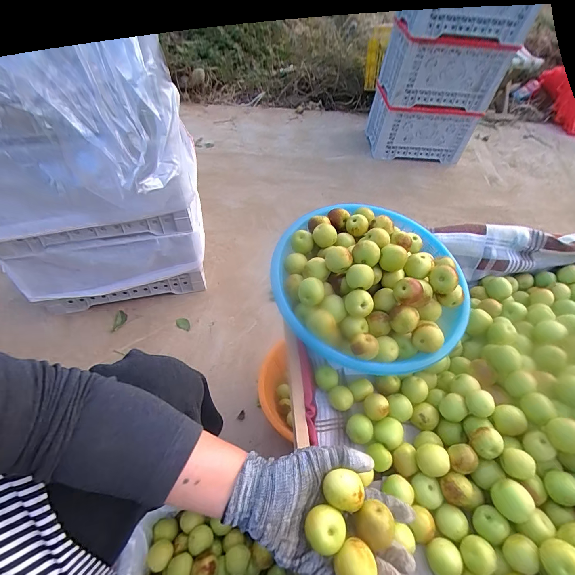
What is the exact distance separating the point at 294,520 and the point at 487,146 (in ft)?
5.891

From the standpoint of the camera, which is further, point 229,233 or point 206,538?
point 229,233

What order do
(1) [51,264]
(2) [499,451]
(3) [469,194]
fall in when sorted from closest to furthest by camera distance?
(2) [499,451], (1) [51,264], (3) [469,194]

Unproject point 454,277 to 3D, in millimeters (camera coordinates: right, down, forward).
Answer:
(213, -12, 394)

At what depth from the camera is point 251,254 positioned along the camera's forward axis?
39.44 inches

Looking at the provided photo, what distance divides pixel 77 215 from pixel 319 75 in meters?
1.370

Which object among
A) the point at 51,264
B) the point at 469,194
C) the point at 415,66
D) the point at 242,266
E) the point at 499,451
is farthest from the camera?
the point at 469,194

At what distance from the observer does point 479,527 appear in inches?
12.61

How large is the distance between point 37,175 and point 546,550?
0.809m

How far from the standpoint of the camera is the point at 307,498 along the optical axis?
0.277 m

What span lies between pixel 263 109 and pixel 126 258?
0.999 m

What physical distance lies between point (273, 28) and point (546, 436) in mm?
1835

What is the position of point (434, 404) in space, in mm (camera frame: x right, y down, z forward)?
(192, 153, 404)

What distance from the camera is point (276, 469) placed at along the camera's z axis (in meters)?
0.283

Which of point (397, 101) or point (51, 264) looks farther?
point (397, 101)

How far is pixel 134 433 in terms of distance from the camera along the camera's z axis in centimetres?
26.9

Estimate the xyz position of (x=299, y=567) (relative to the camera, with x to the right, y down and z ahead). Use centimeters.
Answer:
(1.0, 23.6, 26.1)

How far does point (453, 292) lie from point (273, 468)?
306 millimetres

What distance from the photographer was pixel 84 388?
0.270 meters

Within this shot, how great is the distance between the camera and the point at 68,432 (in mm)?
252

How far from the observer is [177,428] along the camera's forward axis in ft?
0.939

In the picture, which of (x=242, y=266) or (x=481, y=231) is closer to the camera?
(x=481, y=231)

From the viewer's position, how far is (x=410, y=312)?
372 mm
